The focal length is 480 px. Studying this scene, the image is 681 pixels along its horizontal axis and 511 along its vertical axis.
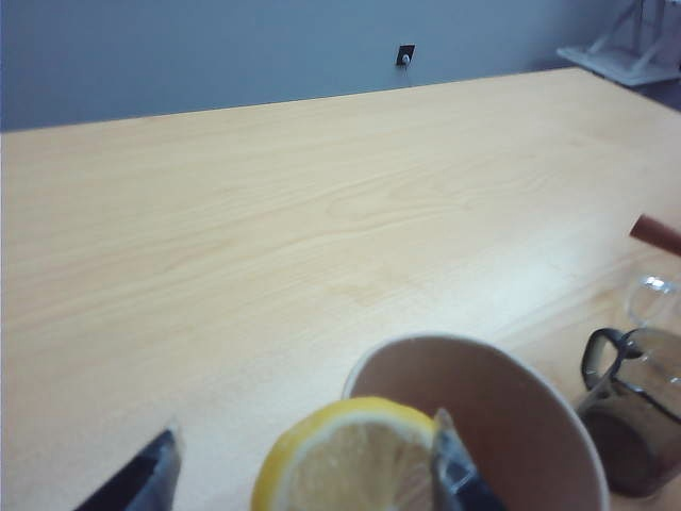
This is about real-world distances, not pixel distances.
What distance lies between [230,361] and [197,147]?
9.01 inches

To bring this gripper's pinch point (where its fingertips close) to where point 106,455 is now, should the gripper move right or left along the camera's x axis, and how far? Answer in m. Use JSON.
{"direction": "left", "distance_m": 0.092}

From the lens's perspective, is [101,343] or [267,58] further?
[267,58]

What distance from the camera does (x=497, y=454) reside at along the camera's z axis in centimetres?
16.0

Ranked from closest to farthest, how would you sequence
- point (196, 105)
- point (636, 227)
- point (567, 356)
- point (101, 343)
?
point (101, 343), point (567, 356), point (636, 227), point (196, 105)

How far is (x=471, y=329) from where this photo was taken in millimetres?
304

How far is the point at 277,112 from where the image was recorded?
499mm

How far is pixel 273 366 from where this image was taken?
0.830ft

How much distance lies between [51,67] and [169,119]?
110.7 cm

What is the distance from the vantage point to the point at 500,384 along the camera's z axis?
15.9 centimetres

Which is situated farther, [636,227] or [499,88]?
[499,88]

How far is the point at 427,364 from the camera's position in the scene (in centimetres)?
15.9

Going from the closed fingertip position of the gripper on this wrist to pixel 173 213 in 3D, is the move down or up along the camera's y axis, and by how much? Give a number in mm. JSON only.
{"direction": "up", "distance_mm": 68}

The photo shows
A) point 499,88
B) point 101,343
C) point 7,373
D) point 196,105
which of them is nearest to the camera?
point 7,373

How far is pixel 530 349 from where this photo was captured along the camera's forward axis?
300 millimetres

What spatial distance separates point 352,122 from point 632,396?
15.14 inches

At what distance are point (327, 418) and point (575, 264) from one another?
328 mm

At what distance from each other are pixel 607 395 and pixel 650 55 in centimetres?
324.6

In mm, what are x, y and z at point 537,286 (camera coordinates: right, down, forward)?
(137, 22, 351)

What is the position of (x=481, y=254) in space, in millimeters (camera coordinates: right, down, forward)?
(101, -1, 369)

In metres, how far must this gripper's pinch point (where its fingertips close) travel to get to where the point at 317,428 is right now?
0.017

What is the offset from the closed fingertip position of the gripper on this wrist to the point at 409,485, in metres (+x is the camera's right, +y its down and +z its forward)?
(0.022, 0.013, 0.012)

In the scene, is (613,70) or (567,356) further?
(613,70)

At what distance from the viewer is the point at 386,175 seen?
43.8 cm

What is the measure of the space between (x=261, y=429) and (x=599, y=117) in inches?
26.34

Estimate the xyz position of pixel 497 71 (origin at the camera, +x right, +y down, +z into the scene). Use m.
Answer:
(0.805, -1.008, 2.644)

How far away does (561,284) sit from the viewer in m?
0.359
